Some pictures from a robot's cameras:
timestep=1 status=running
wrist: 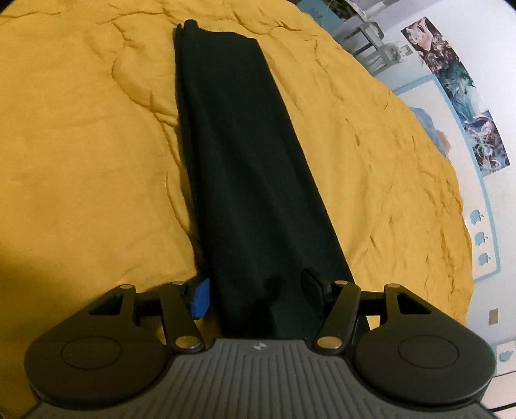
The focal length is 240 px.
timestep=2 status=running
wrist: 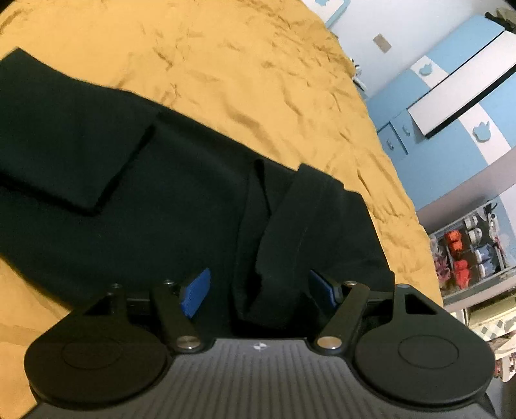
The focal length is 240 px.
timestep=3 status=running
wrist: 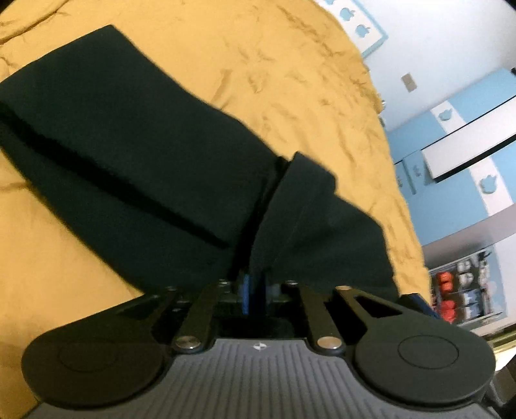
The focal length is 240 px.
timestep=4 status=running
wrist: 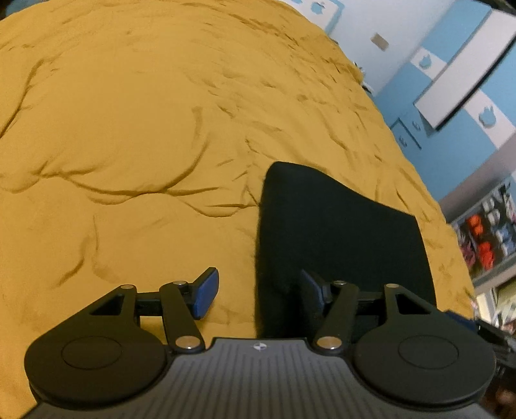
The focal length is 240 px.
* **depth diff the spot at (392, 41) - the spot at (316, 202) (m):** 1.121
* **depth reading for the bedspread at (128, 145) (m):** 0.230
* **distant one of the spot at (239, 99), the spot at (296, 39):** spot at (296, 39)
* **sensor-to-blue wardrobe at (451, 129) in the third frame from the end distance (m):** 1.057
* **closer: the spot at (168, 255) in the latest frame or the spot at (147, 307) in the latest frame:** spot at (147, 307) in the latest frame
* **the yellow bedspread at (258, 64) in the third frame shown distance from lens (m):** 0.385
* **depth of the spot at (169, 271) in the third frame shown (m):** 0.137
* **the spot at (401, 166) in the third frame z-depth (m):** 1.624
